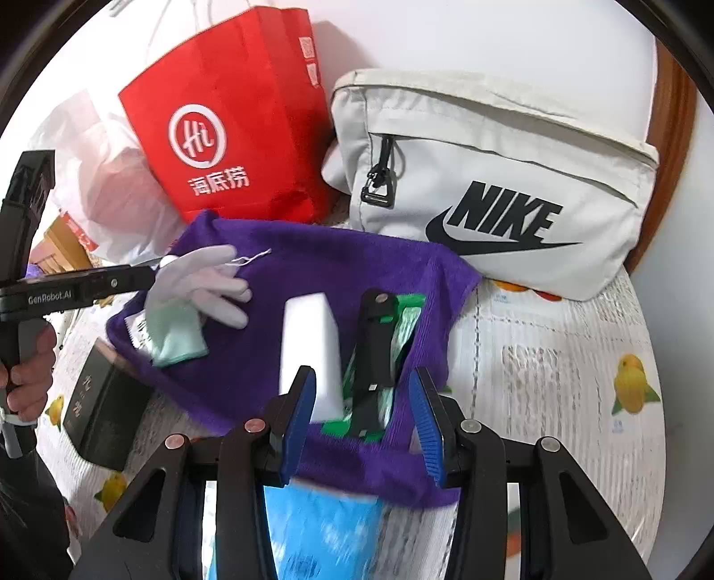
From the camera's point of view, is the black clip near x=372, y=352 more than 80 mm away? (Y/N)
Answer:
Y
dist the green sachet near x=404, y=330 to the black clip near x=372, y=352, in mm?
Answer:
Roughly 29 mm.
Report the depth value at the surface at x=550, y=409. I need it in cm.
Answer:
It's 17.2 cm away.
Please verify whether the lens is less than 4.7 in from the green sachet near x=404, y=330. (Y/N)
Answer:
N
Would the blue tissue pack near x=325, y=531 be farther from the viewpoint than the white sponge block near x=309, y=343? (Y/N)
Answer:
N
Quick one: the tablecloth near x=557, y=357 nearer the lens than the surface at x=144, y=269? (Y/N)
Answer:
N
